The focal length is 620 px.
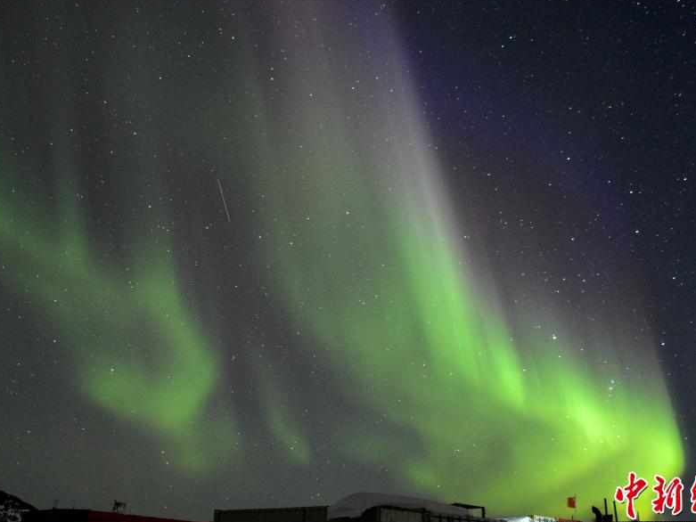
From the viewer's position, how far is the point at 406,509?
850 inches

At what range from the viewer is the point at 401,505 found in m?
21.6

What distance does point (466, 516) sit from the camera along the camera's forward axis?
952 inches

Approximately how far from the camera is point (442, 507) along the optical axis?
90.6 ft

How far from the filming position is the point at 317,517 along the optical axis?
2200 centimetres

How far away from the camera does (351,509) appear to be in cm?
2128
